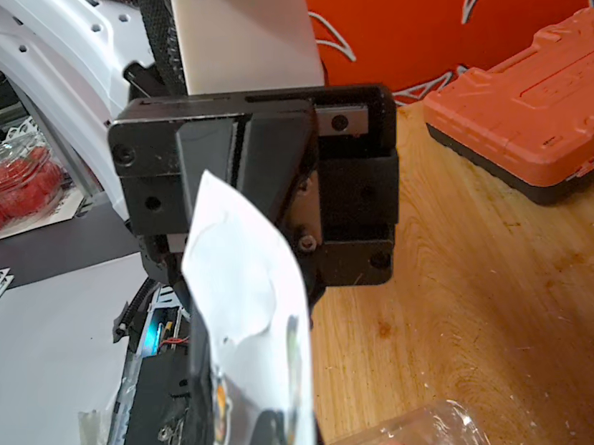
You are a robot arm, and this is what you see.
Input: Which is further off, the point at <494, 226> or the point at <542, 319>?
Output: the point at <494, 226>
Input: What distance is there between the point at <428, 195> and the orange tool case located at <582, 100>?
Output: 17.7 centimeters
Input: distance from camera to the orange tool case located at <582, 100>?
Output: 48.1 centimeters
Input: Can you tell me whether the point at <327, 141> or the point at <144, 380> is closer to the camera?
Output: the point at <327, 141>
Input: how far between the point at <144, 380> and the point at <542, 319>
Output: 35.6 centimeters
